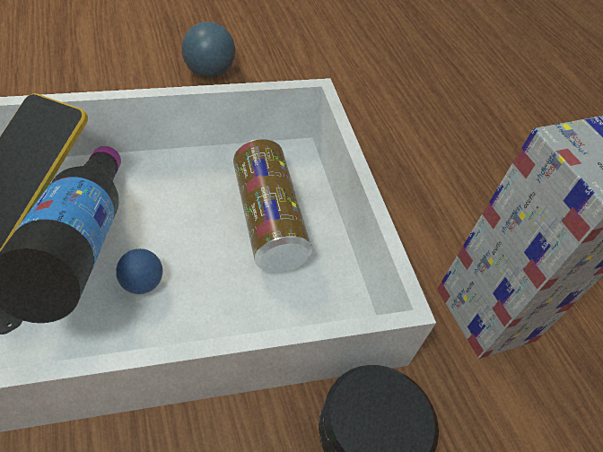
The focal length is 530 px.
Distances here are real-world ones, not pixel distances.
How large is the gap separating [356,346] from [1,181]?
0.319 m

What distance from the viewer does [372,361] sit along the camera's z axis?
436 mm

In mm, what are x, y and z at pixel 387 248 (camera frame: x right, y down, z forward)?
(70, 19, 444)

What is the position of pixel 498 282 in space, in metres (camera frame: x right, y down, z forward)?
(0.153, 0.044, 0.426)

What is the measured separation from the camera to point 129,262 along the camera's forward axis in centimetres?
44.1

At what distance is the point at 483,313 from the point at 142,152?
0.380 metres

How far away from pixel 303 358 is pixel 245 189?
0.180 meters

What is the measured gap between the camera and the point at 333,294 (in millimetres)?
492

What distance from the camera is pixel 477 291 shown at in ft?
1.487

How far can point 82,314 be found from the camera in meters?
0.447

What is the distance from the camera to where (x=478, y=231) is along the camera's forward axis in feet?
1.430

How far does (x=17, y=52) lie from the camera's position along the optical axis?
666 mm

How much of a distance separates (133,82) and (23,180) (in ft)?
0.885

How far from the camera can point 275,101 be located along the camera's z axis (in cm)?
57.0

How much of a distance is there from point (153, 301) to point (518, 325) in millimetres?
304

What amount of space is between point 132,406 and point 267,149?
0.266 metres

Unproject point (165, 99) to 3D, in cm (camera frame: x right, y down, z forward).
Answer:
(-13.8, -12.9, 53.3)

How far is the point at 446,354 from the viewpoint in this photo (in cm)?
47.2
